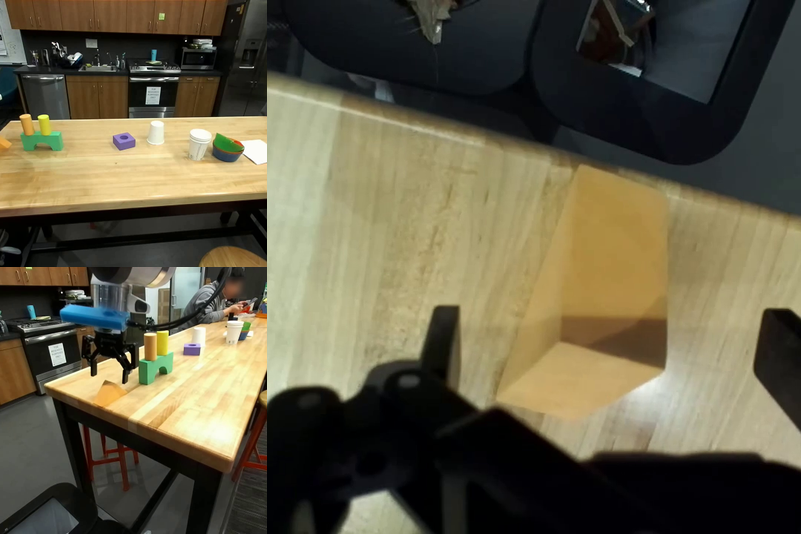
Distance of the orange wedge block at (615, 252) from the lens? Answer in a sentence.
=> By my estimate, the orange wedge block at (615, 252) is 189 millimetres from the camera.
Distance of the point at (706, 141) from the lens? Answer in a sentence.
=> By my estimate, the point at (706, 141) is 685 millimetres from the camera.
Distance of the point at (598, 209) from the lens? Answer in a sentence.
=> By my estimate, the point at (598, 209) is 197 millimetres from the camera.
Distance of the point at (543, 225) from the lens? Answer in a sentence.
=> By my estimate, the point at (543, 225) is 209 millimetres from the camera.
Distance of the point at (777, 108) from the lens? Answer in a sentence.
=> By my estimate, the point at (777, 108) is 1209 millimetres from the camera.
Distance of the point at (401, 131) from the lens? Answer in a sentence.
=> By my estimate, the point at (401, 131) is 193 millimetres from the camera.
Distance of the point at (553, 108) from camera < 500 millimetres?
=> No
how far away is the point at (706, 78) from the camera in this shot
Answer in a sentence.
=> The picture puts the point at (706, 78) at a depth of 716 millimetres.
